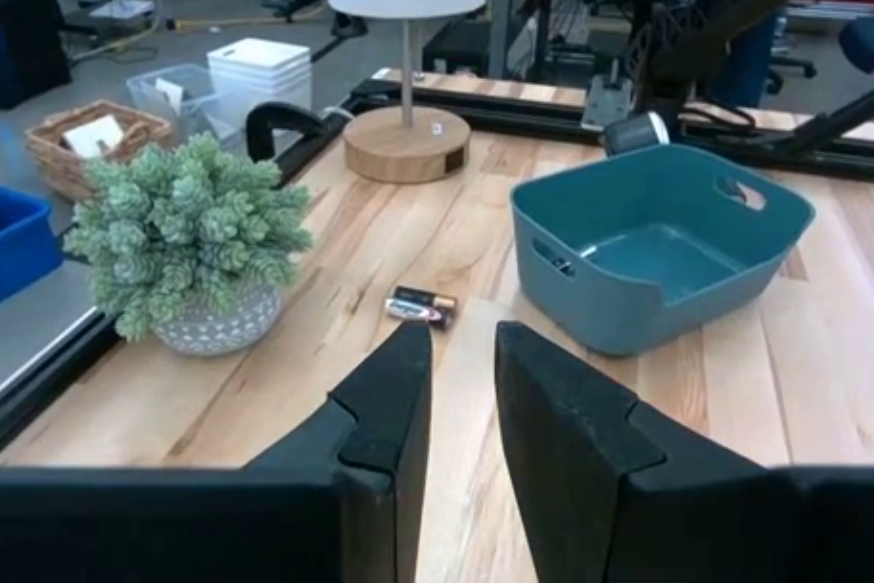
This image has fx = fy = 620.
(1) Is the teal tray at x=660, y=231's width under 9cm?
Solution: no
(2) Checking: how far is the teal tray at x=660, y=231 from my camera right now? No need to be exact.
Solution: about 22in
